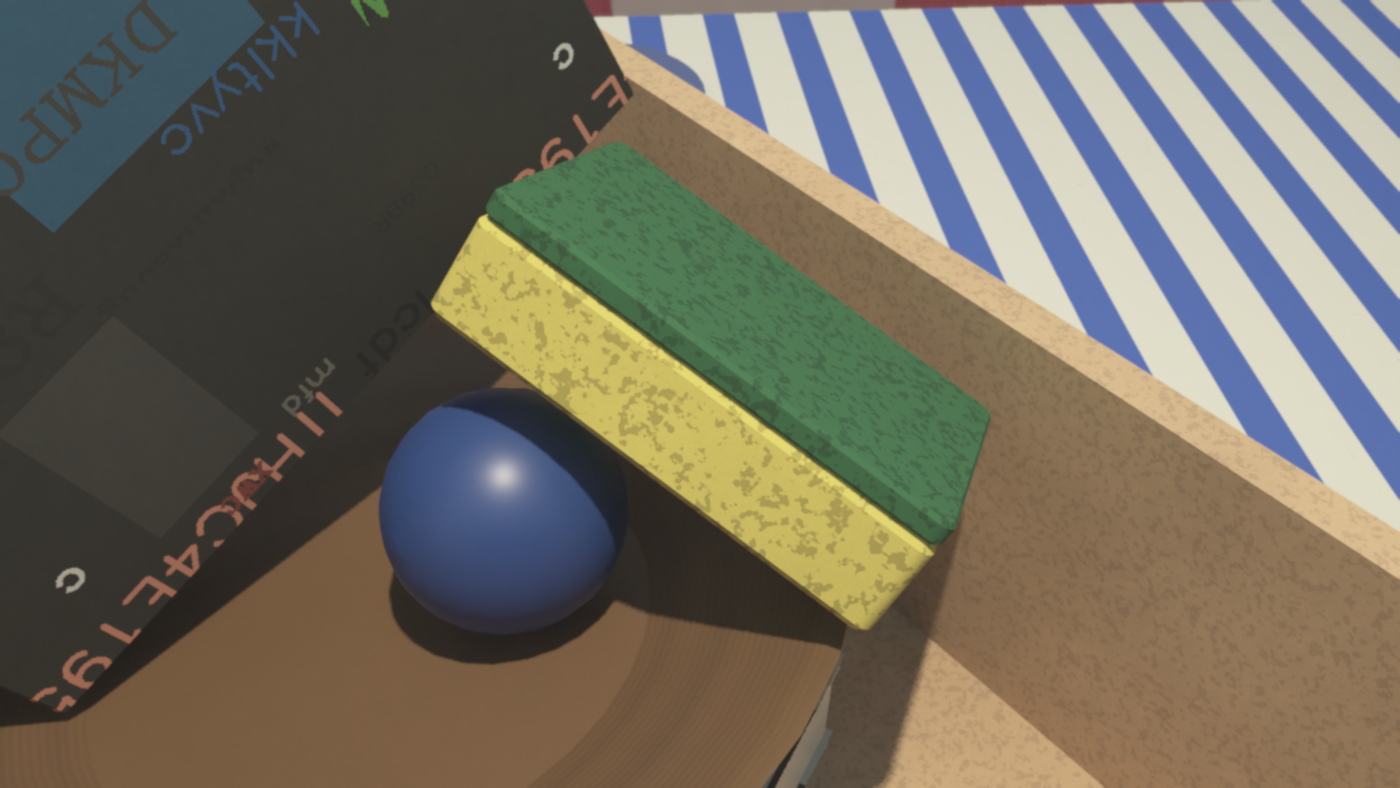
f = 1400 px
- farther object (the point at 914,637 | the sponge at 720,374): the point at 914,637
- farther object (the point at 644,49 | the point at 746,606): the point at 644,49
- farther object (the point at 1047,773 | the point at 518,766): the point at 1047,773
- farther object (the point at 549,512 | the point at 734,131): the point at 734,131
